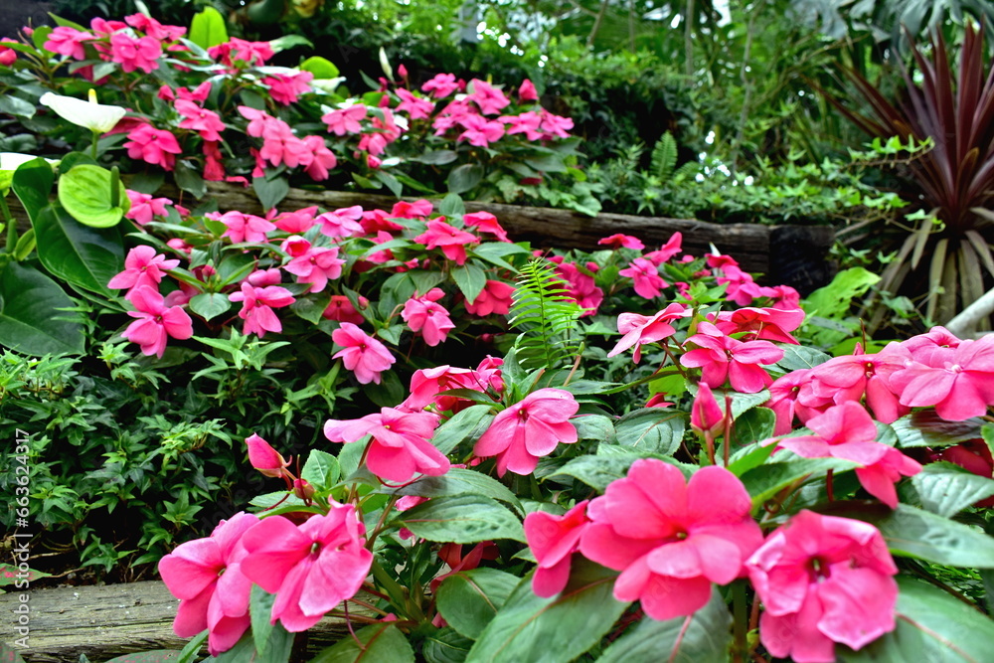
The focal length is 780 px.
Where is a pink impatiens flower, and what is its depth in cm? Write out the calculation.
Location: (671, 536)
Endpoints: (579, 548), (756, 524)
Span in the image = sqrt((756 - 579)**2 + (548 - 524)**2) = 179 px
True span ~ 6.2 cm
Distance from the camera = focal length * true span / span in the image = 780 * 6.2 / 179 = 27.0 cm
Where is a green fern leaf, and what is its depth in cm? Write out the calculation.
Location: (544, 317)
Endpoints: (538, 258), (549, 368)
Span in the image = sqrt((549 - 538)**2 + (368 - 258)**2) = 111 px
True span ~ 8.4 cm
Distance from the camera = focal length * true span / span in the image = 780 * 8.4 / 111 = 59.0 cm
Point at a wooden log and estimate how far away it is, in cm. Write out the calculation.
Location: (581, 230)
Endpoints: (15, 200), (826, 253)
Span in the image = sqrt((826 - 15)**2 + (253 - 200)**2) = 813 px
True span ~ 127.4 cm
Distance from the camera = focal length * true span / span in the image = 780 * 127.4 / 813 = 122.2 cm
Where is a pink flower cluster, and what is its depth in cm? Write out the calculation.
Location: (268, 566)
Endpoints: (175, 595), (364, 546)
Span in the image = sqrt((364 - 175)**2 + (595 - 546)**2) = 195 px
True span ~ 8.1 cm
Distance from the camera = focal length * true span / span in the image = 780 * 8.1 / 195 = 32.4 cm
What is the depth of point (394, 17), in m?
1.490
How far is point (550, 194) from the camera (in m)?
1.145
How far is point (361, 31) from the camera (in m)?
1.429
